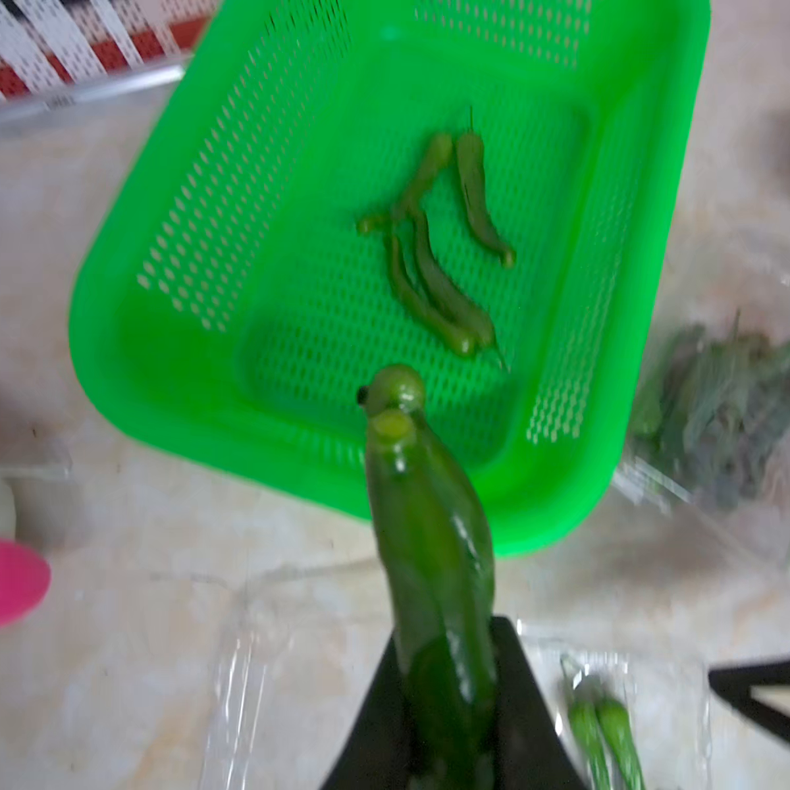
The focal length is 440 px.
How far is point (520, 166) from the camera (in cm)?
33.9
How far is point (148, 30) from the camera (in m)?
0.359
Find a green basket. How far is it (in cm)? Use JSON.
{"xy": [239, 316], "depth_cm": 29.3}
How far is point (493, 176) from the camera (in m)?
0.335
